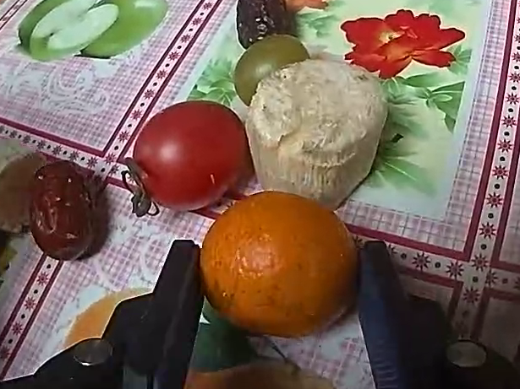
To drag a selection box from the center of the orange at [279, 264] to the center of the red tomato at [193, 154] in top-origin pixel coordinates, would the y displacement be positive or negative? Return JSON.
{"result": "negative"}
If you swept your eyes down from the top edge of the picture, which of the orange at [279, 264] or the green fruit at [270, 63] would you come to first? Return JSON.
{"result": "the green fruit"}
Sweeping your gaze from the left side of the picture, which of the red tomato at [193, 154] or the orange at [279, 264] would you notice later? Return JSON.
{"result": "the orange"}
